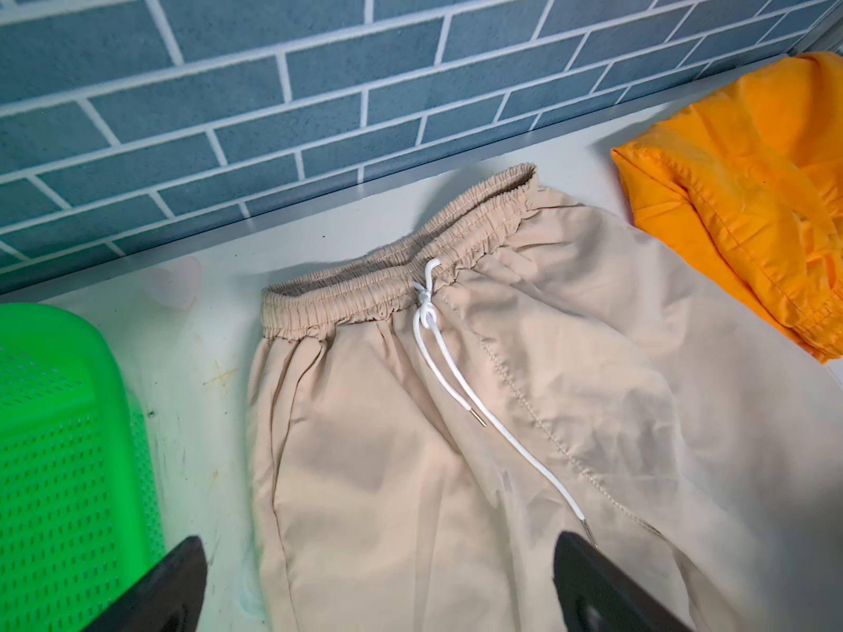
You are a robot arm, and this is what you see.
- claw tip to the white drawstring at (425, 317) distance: 241 millimeters
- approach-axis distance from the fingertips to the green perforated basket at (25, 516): 128 millimeters
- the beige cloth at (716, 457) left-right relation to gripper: right
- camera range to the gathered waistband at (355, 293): 322 millimeters
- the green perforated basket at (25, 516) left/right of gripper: left
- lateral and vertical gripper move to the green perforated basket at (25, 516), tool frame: 268 millimeters to the left, 143 millimeters down
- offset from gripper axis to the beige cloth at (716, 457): 317 millimeters to the right, 148 millimeters down
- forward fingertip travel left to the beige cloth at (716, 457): 185 millimeters
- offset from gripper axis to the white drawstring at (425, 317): 45 millimeters to the right, 37 millimeters down
